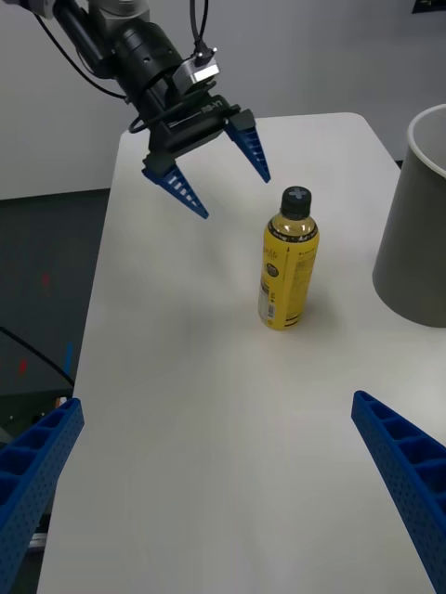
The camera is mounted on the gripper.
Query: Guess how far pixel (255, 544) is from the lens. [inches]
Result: 13.4
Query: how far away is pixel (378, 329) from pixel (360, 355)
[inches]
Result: 2.1
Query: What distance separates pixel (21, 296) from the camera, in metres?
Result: 1.528
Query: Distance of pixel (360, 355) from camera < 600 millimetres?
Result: yes
